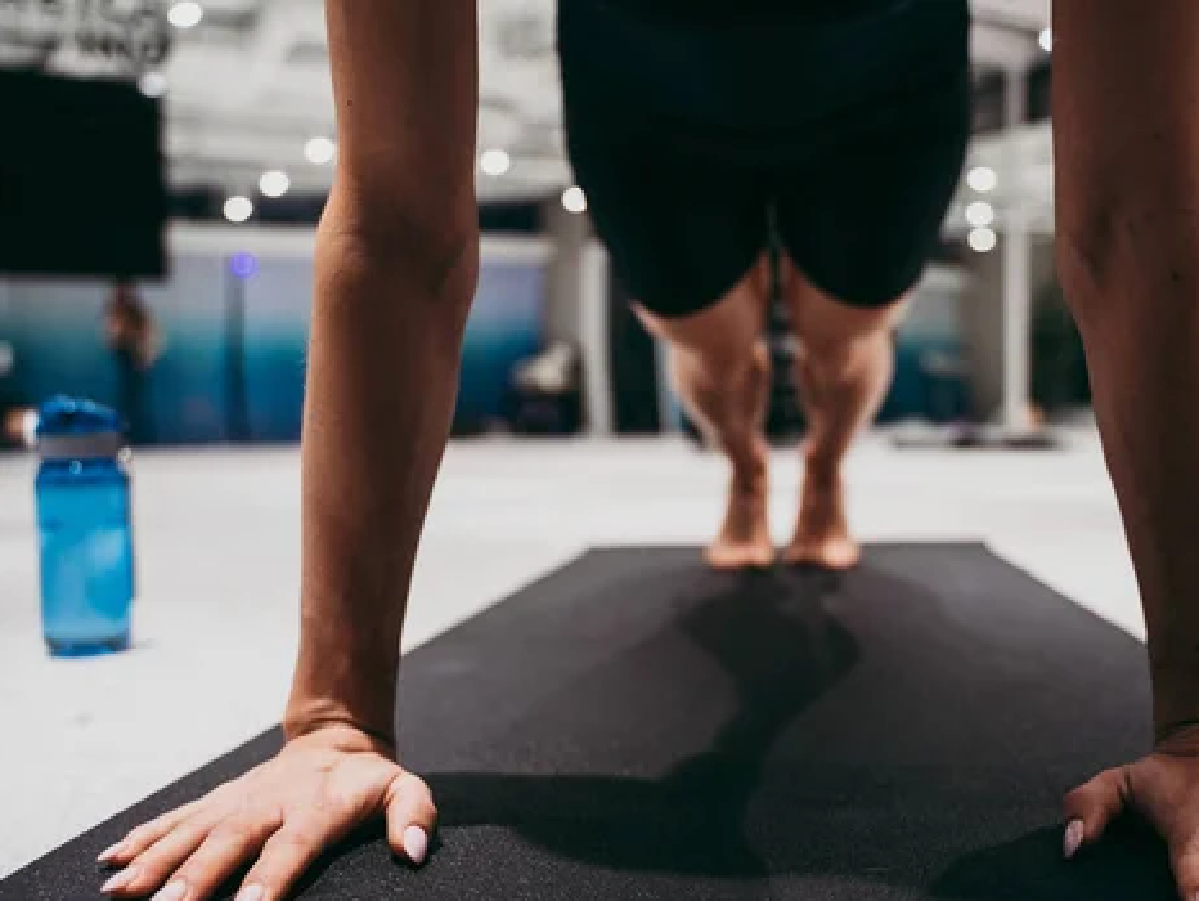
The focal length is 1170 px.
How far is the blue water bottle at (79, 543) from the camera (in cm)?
178.5
